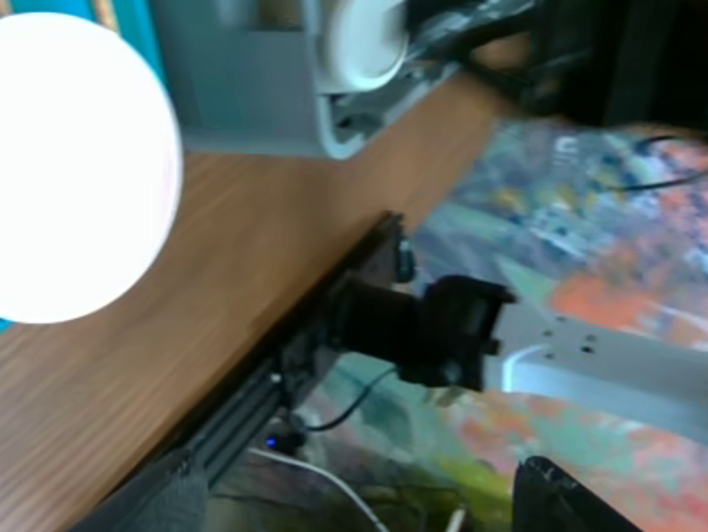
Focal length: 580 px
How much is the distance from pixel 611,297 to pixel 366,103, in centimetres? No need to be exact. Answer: ~81 centimetres
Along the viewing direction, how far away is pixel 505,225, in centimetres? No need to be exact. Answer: It's 104 centimetres away.
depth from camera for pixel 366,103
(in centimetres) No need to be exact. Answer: Roughly 37 centimetres from the viewpoint.
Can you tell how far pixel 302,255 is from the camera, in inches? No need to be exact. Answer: The camera is 19 inches from pixel 302,255.
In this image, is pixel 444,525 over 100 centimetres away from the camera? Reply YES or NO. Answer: YES
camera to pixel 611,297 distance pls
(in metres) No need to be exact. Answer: It's about 1.02 metres away.
